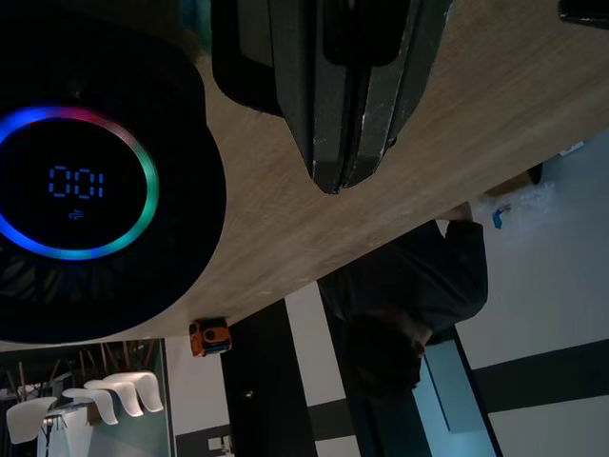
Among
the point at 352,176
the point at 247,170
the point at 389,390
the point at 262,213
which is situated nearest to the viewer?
the point at 352,176

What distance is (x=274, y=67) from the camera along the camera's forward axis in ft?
0.23

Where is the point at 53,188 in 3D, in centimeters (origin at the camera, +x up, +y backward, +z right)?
(2.3, -17.2, -11.5)

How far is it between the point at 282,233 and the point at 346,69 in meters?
0.53

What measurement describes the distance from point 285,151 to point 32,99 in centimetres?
25.0

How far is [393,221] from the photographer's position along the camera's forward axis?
64.8 centimetres

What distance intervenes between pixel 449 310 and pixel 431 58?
106.6 cm

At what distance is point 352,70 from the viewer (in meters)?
0.06

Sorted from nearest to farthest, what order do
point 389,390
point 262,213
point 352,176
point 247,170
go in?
1. point 352,176
2. point 247,170
3. point 262,213
4. point 389,390

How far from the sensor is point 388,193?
54.5 centimetres

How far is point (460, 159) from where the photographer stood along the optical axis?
1.639 ft

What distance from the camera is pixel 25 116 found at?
0.541 feet

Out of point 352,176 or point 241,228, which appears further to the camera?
point 241,228

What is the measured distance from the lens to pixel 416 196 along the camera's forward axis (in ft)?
1.90

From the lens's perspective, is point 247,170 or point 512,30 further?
point 247,170

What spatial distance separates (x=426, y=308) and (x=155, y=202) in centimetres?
96.8

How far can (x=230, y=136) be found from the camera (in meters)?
0.35

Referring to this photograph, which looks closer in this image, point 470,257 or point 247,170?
point 247,170

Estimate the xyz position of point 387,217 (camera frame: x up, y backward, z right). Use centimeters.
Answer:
(3.5, -62.9, 13.5)

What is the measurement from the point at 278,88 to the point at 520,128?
1.583ft

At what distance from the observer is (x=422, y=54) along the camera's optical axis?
67mm

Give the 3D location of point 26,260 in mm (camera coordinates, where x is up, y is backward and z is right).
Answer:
(-10, -167, -124)

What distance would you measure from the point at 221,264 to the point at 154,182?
18.30 inches
